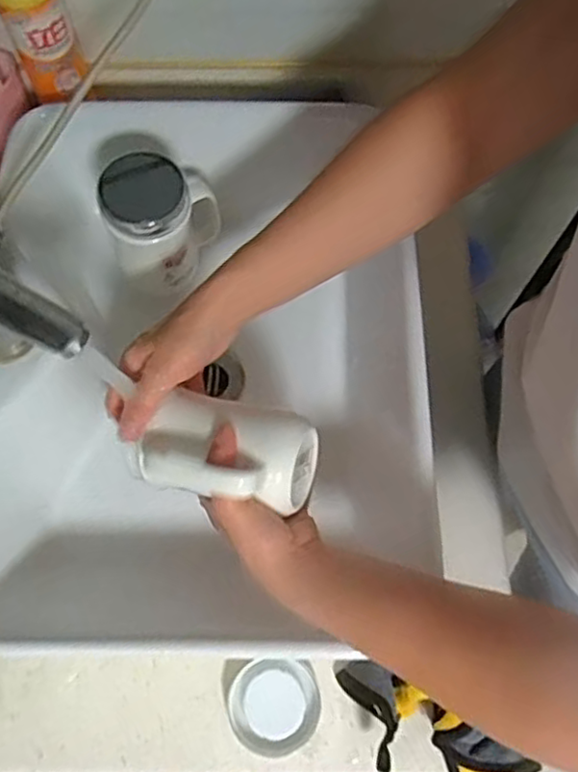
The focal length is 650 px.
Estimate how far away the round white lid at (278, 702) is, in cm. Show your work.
Opposite edges: (272, 658), (272, 758)
Actual span ≈ 8.3 cm
Apparent span = 758 - 658 = 100 px
Depth = focal length * actual span / apparent span = 650 * 8.3 / 100 = 54.0 cm
